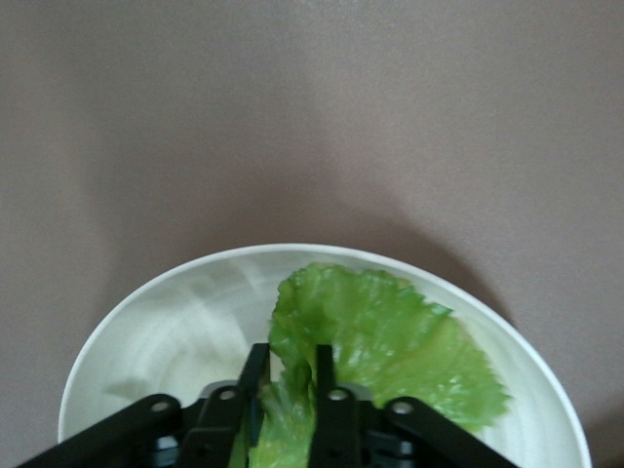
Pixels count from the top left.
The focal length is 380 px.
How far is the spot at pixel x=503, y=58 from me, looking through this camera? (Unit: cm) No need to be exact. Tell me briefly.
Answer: The camera sees the spot at pixel x=503, y=58 at a depth of 14 centimetres.
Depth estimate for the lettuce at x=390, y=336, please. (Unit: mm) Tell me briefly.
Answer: From the viewpoint of this photo, the lettuce at x=390, y=336 is 150 millimetres away.
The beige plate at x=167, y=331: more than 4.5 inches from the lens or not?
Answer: yes
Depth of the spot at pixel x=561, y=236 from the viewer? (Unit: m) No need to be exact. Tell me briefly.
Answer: The spot at pixel x=561, y=236 appears at a camera distance of 0.15 metres.
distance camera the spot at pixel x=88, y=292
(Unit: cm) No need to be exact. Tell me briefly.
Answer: Along the camera's viewing axis, the spot at pixel x=88, y=292 is 18 centimetres out.
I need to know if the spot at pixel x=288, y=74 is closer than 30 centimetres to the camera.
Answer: yes
